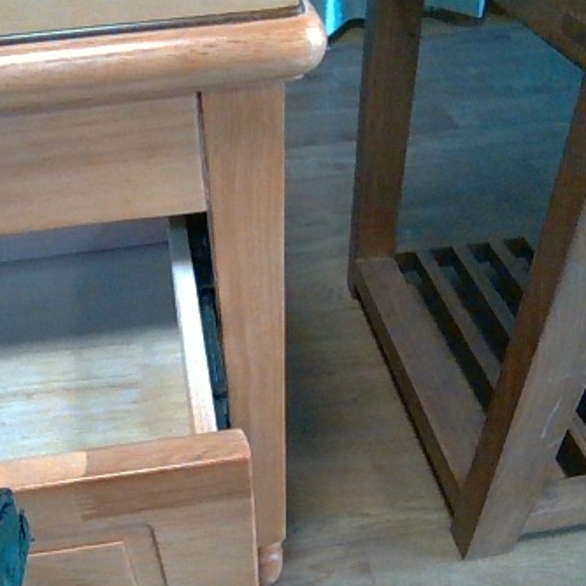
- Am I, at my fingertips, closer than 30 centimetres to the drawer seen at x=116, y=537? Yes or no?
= Yes.
